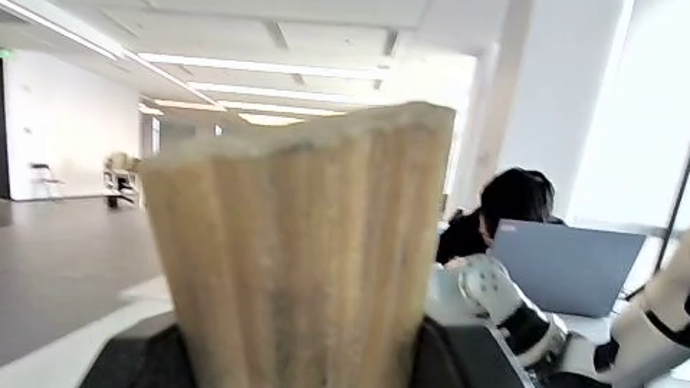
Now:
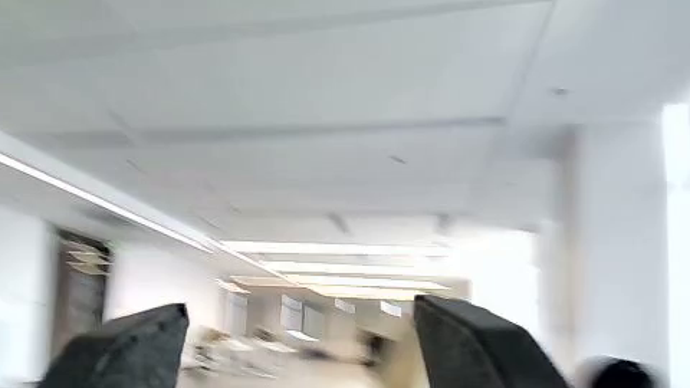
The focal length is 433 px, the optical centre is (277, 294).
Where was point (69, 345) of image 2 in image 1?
on the gripper
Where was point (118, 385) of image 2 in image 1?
on the gripper
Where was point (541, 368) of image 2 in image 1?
on the gripper
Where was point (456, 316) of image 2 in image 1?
on the gripper
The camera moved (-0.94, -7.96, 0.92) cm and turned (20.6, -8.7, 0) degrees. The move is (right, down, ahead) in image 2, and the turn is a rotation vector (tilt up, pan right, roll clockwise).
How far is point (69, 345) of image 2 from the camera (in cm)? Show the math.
Match in image 1: it moves with the camera, so can't triangulate
Depth by eye ≈ 7.1 cm
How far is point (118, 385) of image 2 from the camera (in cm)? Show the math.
Match in image 1: it moves with the camera, so can't triangulate
Depth by eye ≈ 6.7 cm
